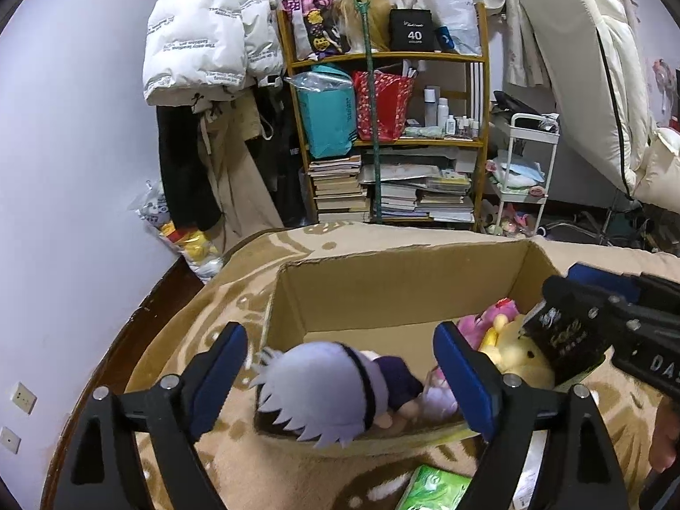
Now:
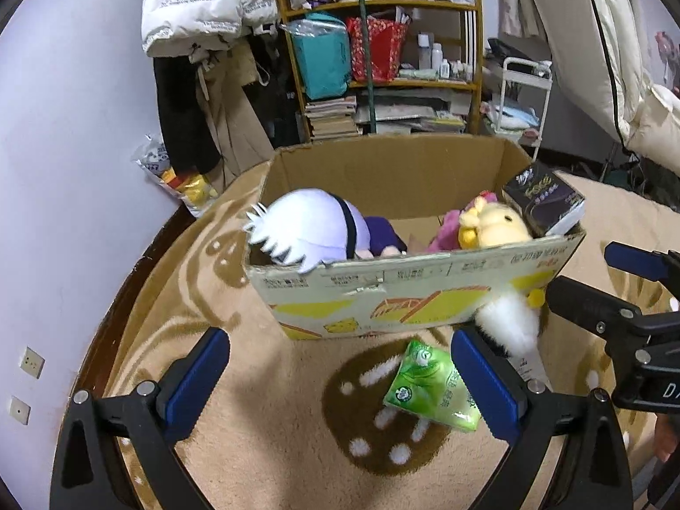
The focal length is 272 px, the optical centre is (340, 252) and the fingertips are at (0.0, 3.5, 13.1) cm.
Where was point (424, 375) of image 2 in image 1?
[432, 498]
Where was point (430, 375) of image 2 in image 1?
[437, 497]
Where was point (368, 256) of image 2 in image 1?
[387, 423]
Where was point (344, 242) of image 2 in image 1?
[362, 415]
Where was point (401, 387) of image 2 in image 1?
[409, 509]
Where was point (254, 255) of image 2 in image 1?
[263, 420]
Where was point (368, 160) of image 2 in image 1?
[382, 272]
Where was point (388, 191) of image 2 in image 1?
[402, 301]
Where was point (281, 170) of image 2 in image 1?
[287, 288]
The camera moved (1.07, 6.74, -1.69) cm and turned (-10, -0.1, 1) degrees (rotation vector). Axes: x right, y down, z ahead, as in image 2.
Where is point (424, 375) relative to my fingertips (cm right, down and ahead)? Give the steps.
Same point in image 1: (432, 498)
Lens distortion: too large to triangulate
Depth by eye ≈ 17.6 cm
Right of the camera ≈ 6.1 cm
Down from the camera ≈ 9.0 cm
From the fingertips = (right, down, depth) − fingertips = (6.1, 9.0, 17.6) − (0.0, 3.5, 13.1) = (6.1, 5.5, 4.5) cm
Between the fingers? no
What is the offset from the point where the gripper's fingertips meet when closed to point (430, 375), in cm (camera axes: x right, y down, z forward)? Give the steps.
Same point in image 1: (437, 497)
Lens distortion: too large to triangulate
Depth by eye ≈ 17.5 cm
Right of the camera ≈ 6.5 cm
Down from the camera ≈ 8.9 cm
From the fingertips = (right, down, depth) − fingertips = (6.5, 8.9, 17.5) − (0.0, 3.5, 13.1) = (6.5, 5.4, 4.4) cm
Between the fingers? no
